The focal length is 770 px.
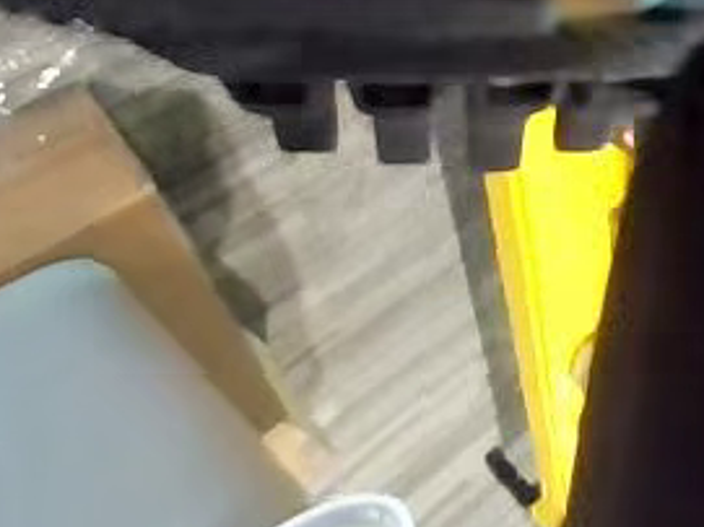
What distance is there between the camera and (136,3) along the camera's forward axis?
0.058 metres

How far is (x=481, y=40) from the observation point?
0.199ft

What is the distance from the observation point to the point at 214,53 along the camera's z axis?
71mm

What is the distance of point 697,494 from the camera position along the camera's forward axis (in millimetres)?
53

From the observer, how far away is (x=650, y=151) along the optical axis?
0.191 ft

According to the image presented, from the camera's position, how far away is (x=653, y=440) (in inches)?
2.22

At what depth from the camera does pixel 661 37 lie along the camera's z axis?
5.6 centimetres

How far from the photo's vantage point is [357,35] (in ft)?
0.204
